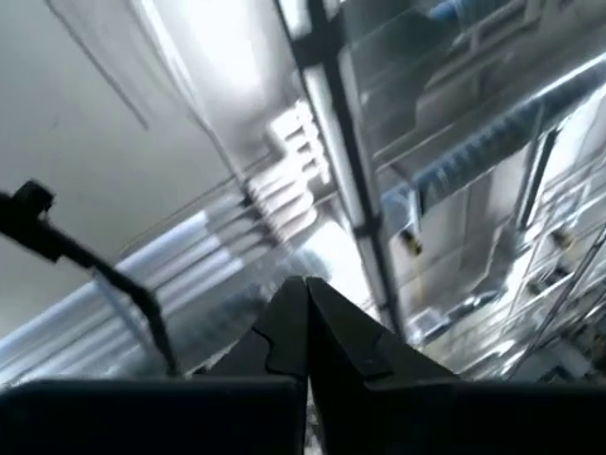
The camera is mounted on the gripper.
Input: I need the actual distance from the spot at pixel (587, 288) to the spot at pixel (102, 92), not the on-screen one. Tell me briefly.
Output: Around 5.66 metres, point to point.
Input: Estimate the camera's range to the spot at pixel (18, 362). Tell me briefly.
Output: About 2.69 metres.
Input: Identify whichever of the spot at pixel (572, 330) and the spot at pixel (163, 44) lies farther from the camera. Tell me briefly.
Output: Looks like the spot at pixel (572, 330).
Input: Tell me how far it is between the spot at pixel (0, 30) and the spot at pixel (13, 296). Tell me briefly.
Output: It's about 2.10 metres.
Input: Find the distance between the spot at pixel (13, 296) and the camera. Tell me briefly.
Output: 2.63 metres, roughly.
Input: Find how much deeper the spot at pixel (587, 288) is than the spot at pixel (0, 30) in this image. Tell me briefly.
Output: Around 3.99 metres deeper.
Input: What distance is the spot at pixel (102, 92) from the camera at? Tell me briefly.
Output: It's 1.42 metres away.
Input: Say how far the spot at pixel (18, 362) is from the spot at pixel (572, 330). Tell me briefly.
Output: Roughly 6.13 metres in a straight line.
